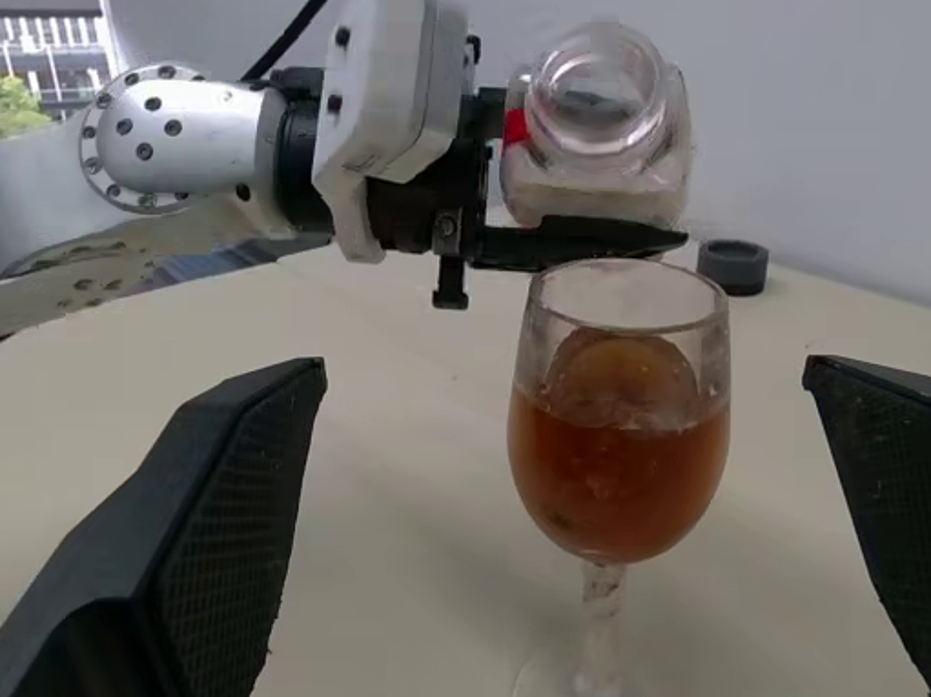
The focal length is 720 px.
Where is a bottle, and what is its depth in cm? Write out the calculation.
Location: (598, 139)
Edges: (596, 214), (599, 20)
Apparent span = √((599 − 596)² + (214 − 20)²) = 194 px
True span ≈ 5.6 cm
Distance = focal length × true span ÷ apparent span = 720 × 5.6 ÷ 194 = 20.8 cm
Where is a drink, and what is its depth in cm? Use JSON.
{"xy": [618, 441], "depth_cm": 19.8}
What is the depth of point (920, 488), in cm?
7.8
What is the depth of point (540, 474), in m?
0.212
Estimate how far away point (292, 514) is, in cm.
8.9
